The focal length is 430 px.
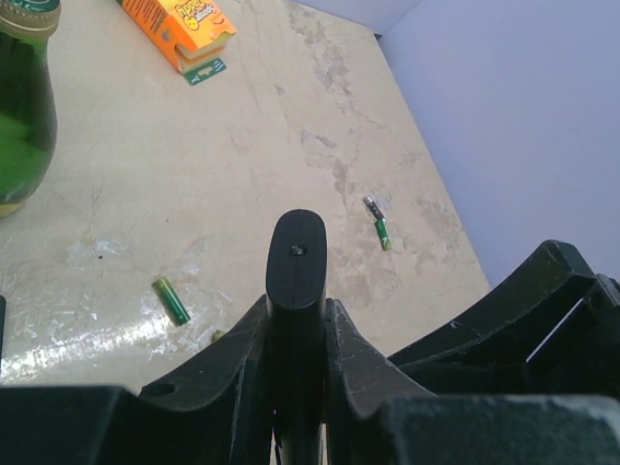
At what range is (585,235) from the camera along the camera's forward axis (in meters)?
0.677

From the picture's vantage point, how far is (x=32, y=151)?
253mm

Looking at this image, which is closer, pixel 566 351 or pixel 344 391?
pixel 344 391

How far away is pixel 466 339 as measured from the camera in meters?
0.151

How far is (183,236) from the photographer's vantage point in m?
0.397

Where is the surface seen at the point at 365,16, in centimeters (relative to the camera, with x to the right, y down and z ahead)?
(10.6, -40.9, 80.3)

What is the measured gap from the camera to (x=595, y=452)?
0.030m

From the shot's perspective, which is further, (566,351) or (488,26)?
(488,26)

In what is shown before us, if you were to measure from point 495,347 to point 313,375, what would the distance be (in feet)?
0.257

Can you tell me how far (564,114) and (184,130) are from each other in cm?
60.0

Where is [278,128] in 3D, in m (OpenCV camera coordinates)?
(-0.040, -0.131, 0.542)

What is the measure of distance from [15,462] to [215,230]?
0.400 meters

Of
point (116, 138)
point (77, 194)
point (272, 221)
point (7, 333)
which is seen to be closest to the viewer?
point (7, 333)

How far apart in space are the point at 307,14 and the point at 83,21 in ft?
1.277

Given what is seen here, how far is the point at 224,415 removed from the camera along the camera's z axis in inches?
2.17

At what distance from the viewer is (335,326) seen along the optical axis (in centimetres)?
11.1

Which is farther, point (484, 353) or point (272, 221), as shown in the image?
point (272, 221)

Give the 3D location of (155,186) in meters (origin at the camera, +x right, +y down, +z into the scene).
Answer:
(-0.143, -0.043, 0.399)

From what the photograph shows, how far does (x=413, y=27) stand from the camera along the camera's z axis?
2.757 feet

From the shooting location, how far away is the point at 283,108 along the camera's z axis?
1.852ft

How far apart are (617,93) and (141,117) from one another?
671 mm

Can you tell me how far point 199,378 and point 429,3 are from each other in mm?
907

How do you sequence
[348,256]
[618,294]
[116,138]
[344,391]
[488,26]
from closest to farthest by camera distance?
1. [344,391]
2. [618,294]
3. [116,138]
4. [348,256]
5. [488,26]
